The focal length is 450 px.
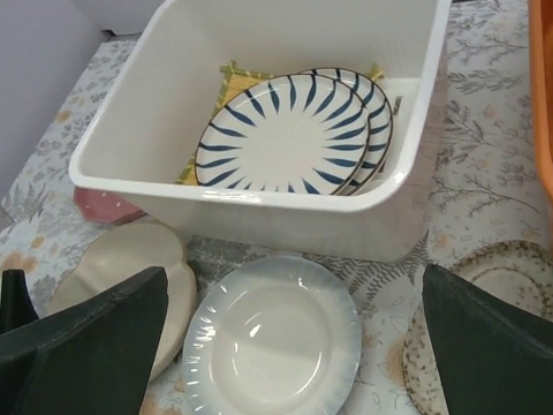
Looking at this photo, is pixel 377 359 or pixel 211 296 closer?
pixel 377 359

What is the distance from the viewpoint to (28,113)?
2.838 ft

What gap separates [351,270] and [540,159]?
0.235m

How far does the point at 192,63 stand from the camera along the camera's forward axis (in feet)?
1.931

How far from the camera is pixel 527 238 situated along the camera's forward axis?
1.323 feet

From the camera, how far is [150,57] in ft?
1.767

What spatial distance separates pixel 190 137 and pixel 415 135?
35.0 centimetres

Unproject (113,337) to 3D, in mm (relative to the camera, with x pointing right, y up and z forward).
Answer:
(-38, -30, 107)

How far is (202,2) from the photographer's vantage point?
1.793 feet

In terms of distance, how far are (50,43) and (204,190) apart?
717 mm

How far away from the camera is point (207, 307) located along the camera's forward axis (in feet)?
1.539

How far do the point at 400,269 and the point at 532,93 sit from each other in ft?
0.685

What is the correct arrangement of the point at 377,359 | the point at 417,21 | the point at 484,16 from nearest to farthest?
the point at 377,359, the point at 417,21, the point at 484,16

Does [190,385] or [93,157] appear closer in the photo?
[190,385]

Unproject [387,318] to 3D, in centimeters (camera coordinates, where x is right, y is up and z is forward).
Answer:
(10.5, -10.5, 42.2)

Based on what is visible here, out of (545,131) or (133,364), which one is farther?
(545,131)

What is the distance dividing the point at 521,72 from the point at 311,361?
390 mm

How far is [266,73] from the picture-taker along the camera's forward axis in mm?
602

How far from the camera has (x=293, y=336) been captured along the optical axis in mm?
444

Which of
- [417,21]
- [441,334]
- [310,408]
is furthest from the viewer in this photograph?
[417,21]

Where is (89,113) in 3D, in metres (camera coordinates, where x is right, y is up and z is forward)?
(-0.335, 0.168, 0.829)

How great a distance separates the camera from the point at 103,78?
869mm

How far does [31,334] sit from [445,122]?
492 mm
